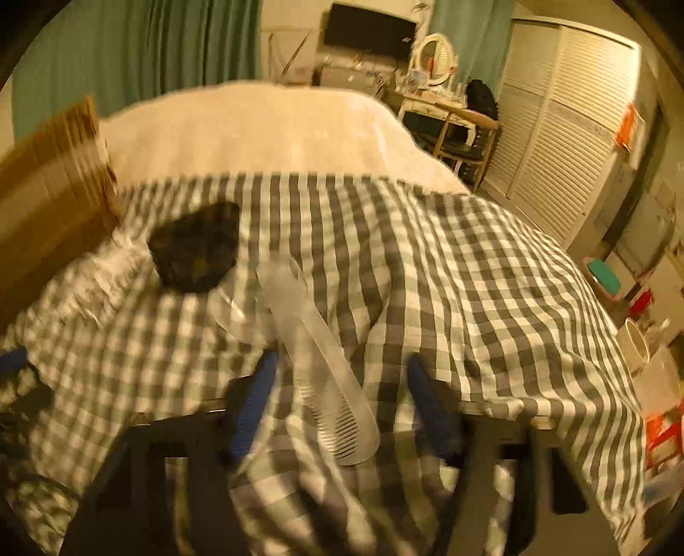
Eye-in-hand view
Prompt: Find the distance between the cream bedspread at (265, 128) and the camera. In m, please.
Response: Approximately 0.335 meters.

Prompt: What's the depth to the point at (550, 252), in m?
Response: Close to 0.198 meters.

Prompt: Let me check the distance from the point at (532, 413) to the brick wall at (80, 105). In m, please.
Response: I can't answer that: there isn't a brick wall in the photo.

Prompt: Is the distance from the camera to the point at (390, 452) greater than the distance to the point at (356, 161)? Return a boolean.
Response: false

